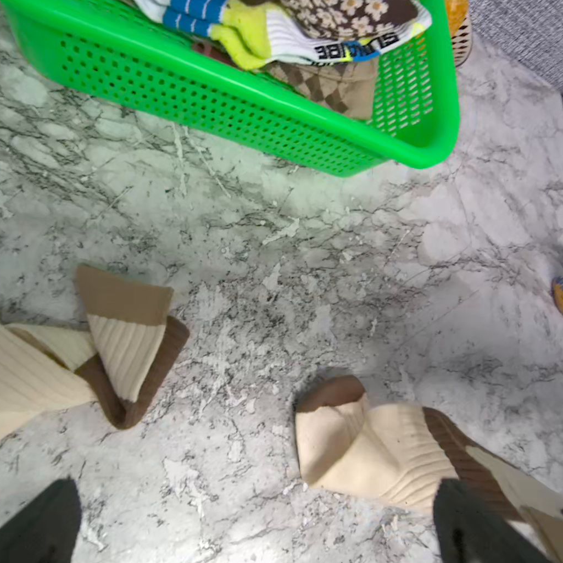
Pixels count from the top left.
The horizontal offset in the image from the tool tip to the green basket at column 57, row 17 is 9 cm to the left.
The along-axis distance from the fingertips to the green basket works out to 15 cm.
In image space, the end effector points at the green basket after moving up.
